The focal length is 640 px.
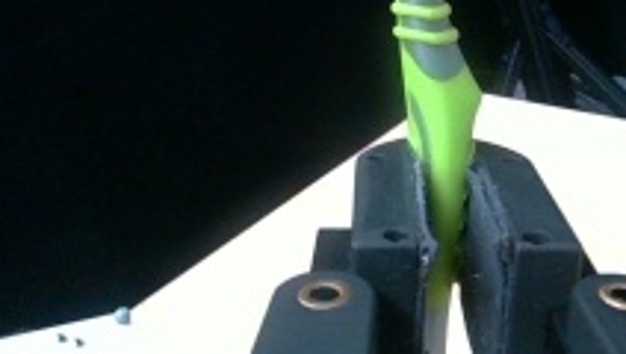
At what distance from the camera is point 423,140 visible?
0.312 feet

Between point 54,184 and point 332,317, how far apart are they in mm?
1148

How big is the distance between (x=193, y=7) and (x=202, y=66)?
10.6 cm

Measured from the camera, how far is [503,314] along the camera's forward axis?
76 mm

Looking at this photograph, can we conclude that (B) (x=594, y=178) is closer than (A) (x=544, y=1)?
Yes

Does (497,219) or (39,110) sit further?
(39,110)

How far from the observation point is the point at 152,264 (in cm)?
124.6

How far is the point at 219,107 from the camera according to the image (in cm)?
123.0

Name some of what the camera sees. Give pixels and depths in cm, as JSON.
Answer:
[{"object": "green handle", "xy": [429, 66], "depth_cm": 9.2}]

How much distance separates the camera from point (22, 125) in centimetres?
108.9

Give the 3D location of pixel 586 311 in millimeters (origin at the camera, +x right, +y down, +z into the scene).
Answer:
(29, 14, 66)

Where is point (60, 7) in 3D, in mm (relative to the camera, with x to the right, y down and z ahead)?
(-405, -276, 1075)

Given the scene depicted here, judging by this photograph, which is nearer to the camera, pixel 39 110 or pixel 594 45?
pixel 39 110

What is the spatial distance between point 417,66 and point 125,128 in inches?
44.22

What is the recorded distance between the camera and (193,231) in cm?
126.5

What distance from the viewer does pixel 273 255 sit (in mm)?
505

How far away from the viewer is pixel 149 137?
3.878 feet

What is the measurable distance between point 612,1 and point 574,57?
5.44 inches
